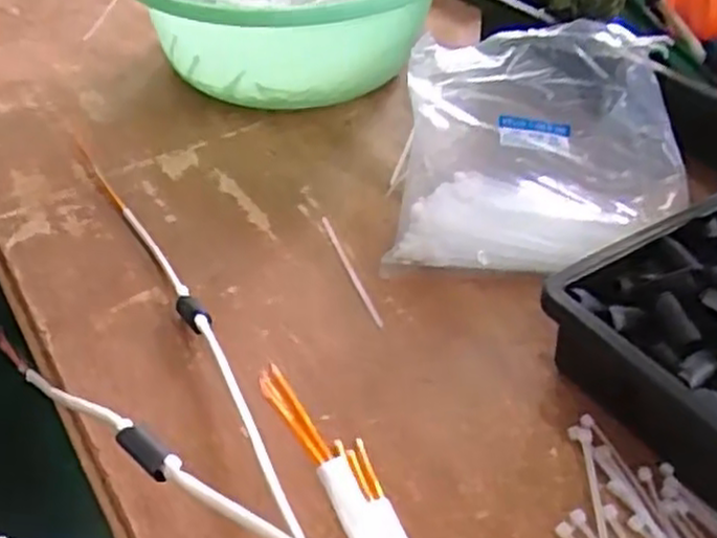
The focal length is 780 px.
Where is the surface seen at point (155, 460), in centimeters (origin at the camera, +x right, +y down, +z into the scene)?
(-9.9, 9.2, 37.3)

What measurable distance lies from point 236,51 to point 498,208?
0.796 ft

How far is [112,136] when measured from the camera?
67.7 centimetres

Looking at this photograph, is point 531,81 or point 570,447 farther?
point 531,81

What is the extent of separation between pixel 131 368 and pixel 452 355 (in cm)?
20.0

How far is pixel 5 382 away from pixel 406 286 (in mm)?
1202

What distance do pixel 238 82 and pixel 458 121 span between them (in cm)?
19.7

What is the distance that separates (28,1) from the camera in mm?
869

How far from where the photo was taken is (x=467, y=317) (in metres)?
0.517

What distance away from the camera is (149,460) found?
1.228 feet

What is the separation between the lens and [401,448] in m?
0.445

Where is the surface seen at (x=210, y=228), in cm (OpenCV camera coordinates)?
(-11.3, -3.1, 58.7)

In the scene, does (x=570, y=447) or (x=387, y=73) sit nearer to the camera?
(x=570, y=447)

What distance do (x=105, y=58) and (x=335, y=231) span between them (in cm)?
34.5

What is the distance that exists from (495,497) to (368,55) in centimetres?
38.2

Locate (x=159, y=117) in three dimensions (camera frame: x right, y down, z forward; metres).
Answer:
(-0.183, -0.139, 0.700)

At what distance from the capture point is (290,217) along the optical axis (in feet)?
1.959

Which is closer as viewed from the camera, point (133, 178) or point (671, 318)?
point (671, 318)

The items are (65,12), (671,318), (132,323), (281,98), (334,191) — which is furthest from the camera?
(65,12)

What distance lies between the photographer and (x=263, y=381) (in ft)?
1.177

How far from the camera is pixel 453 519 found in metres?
0.412

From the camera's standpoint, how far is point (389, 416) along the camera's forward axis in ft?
1.512

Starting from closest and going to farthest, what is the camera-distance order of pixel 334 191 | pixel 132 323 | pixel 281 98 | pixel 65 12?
1. pixel 132 323
2. pixel 334 191
3. pixel 281 98
4. pixel 65 12
